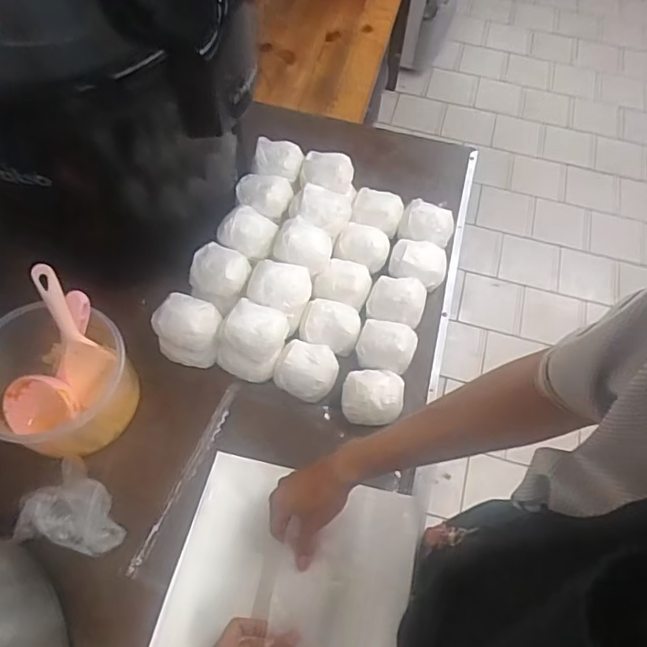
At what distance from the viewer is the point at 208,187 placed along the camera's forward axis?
784mm

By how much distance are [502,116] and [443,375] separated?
1223 mm

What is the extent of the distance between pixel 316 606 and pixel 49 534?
0.315 meters

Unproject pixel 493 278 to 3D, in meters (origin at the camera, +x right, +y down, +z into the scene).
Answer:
(0.592, -0.158, 1.835)

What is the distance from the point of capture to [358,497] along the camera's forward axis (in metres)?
0.644

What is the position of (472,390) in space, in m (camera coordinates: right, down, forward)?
(0.141, 0.064, 0.498)

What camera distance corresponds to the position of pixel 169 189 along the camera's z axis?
2.439 ft

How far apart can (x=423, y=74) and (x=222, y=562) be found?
7.649 feet

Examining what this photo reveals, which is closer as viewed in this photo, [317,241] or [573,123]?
[317,241]

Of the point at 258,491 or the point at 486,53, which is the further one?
the point at 486,53

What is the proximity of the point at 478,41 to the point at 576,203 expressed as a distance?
1.009m

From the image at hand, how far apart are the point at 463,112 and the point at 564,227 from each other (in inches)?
26.76

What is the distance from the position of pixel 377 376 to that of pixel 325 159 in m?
0.359

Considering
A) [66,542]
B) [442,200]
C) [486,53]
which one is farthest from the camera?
[486,53]

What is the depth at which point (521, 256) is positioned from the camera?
1882 millimetres

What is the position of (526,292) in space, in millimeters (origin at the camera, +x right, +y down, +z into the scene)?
(704, -108, 1827)

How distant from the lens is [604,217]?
1951 mm

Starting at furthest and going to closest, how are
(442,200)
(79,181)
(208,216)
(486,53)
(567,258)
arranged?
(486,53), (567,258), (442,200), (208,216), (79,181)

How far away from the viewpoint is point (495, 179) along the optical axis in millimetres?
2044

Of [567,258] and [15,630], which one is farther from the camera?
[567,258]

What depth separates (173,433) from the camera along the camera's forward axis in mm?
775

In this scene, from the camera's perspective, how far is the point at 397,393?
0.706 meters

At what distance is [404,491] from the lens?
2.225 ft
